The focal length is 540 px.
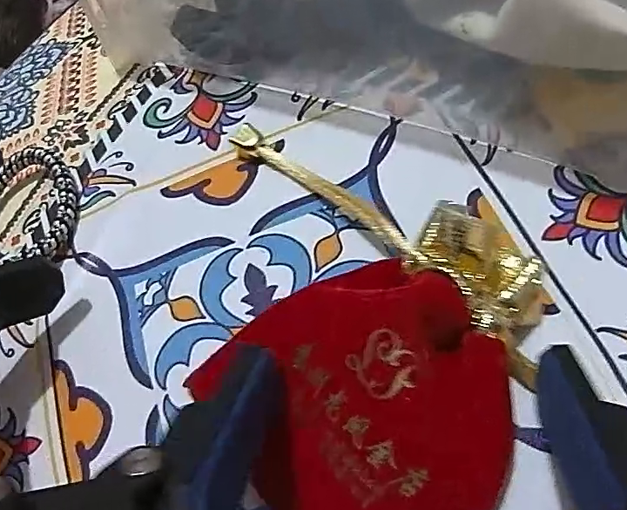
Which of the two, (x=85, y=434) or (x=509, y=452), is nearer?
(x=509, y=452)

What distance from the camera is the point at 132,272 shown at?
16.2 cm

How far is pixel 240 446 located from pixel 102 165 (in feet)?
0.442

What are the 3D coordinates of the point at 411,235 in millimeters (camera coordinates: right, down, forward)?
(27, -5, 148)

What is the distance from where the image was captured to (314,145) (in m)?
0.173

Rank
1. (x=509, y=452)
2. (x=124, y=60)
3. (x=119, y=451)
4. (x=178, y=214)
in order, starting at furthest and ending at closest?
(x=124, y=60)
(x=178, y=214)
(x=119, y=451)
(x=509, y=452)

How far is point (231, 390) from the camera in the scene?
0.100m

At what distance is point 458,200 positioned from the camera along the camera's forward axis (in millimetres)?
151

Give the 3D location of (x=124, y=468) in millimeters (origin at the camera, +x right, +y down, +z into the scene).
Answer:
(-31, 34, 79)

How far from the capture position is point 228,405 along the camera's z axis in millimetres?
96

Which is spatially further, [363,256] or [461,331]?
[363,256]

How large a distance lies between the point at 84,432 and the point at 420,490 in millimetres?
94

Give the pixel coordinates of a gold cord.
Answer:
(331,196)

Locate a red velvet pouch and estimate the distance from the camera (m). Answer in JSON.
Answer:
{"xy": [381, 433], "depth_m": 0.104}

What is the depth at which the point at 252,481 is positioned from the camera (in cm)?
11.7

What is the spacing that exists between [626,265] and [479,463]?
2.75 inches

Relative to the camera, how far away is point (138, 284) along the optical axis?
0.522 ft

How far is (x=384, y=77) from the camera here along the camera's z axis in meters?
0.155

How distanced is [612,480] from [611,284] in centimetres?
7.3
